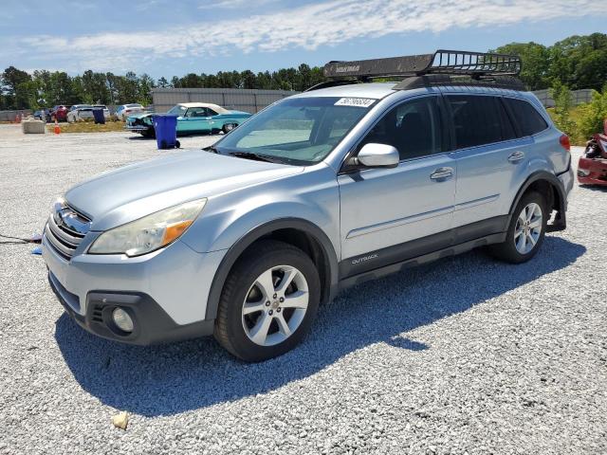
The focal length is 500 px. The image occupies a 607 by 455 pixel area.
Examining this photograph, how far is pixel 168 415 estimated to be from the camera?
2.72m

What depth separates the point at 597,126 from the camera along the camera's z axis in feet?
52.8

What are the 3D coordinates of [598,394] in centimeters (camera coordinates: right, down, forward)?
(167, 95, 285)

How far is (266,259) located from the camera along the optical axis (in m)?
3.06

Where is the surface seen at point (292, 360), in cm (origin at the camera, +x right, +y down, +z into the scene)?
(-7, 86, 325)

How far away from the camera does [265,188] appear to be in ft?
10.3

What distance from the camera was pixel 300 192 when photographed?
3.24m

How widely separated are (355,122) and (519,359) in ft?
6.41

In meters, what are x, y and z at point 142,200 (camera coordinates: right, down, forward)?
(-0.95, -0.16, 2.96)

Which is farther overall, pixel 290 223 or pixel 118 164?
pixel 118 164

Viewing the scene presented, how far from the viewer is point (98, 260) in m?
2.81

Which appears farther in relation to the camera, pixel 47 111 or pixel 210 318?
pixel 47 111

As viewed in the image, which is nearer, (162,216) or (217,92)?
(162,216)

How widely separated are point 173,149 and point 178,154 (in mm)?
14083

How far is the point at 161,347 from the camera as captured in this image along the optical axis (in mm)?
3453

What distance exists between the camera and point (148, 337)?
110 inches

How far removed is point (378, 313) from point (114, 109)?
3075 inches

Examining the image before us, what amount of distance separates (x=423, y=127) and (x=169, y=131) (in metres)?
14.9

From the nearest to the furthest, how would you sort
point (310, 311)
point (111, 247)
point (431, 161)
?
point (111, 247)
point (310, 311)
point (431, 161)

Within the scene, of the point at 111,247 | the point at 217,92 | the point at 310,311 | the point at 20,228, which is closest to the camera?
the point at 111,247

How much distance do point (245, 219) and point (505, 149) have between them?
2.79 m

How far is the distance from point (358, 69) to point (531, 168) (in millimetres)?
1883

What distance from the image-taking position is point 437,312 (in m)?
3.95
